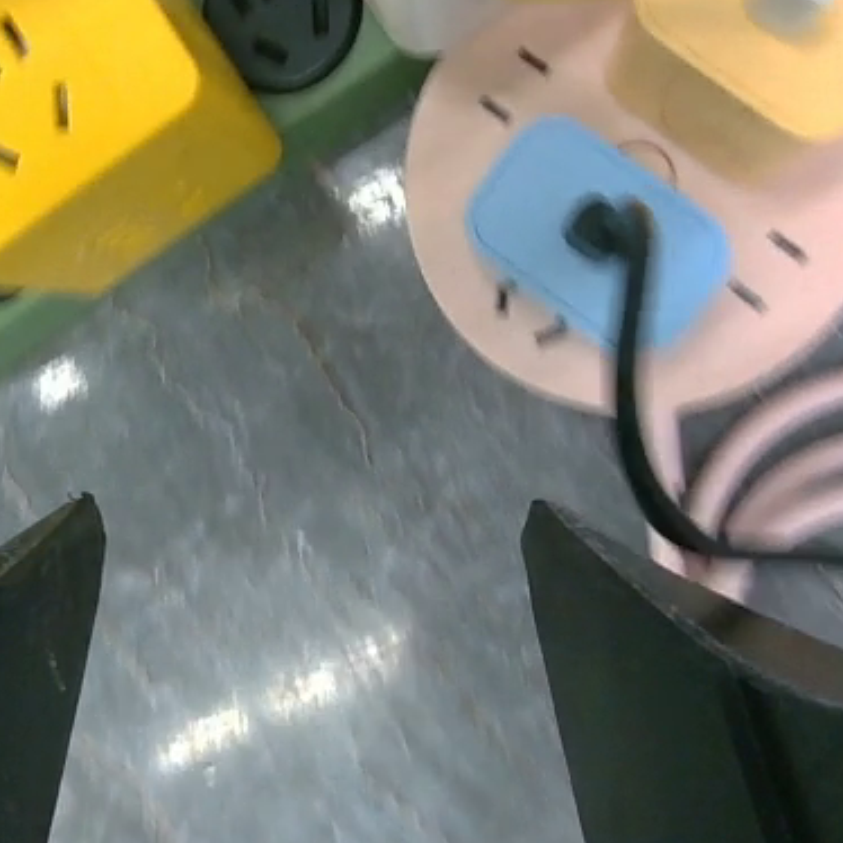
**To avoid the yellow cube adapter @ (25, 75), does the gripper go right or left?
Options: left | right**
right

**The pink round socket @ (465, 131) is where the yellow cube adapter @ (25, 75) has to end up. Which way does it move, left or right?
Options: right | left**
right

**Which direction, right or left, would a robot push the blue plug @ (589, 244) to get it to the yellow plug @ (769, 30)?
Options: right | left**
right

